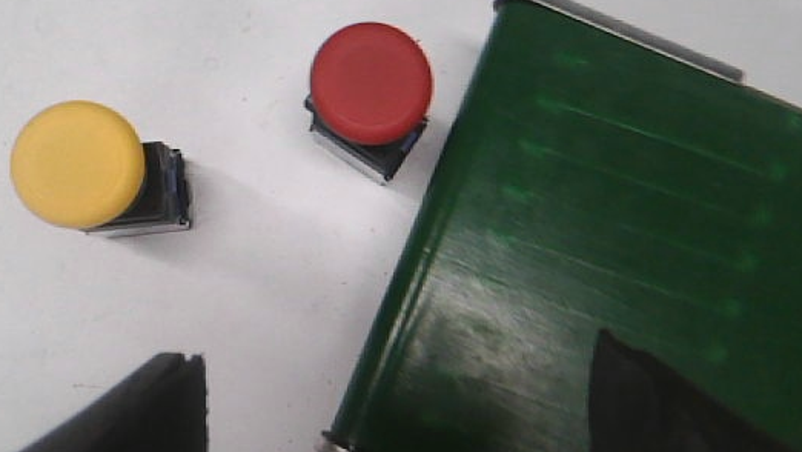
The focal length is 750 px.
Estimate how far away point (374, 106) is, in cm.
23.2
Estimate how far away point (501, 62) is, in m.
0.242
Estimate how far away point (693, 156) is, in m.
0.240
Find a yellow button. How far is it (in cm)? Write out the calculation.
Position in the image: (79, 160)
Endpoints: (11, 165), (143, 165)
Size in the image = 143 - 11 = 132 px
Physical size ≈ 3.8 cm
Distance = focal length × physical size / size in the image = 750 × 3.8 / 132 = 21.6 cm
